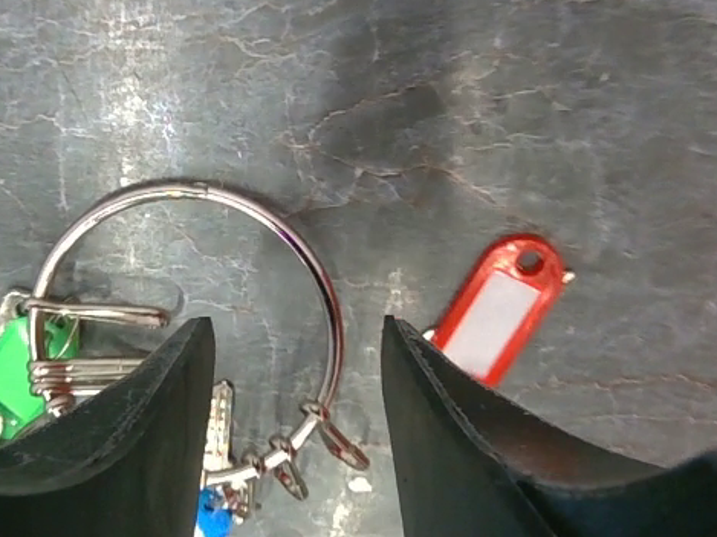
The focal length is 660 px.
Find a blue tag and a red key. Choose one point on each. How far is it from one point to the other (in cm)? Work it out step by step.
Blue tag: at (220, 519), depth ~ 20.8 cm
Red key: at (517, 279), depth ~ 16.9 cm
Difference in the image plane ~ 11.2 cm
Depth difference = 20.8 - 16.9 = 3.9 cm
Total distance = sqrt(difference in the image plane**2 + depth difference**2) = sqrt(11.2**2 + 3.9**2) = 11.9 cm
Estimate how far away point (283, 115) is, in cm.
15.9
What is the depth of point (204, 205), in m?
0.170
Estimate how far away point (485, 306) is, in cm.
17.3
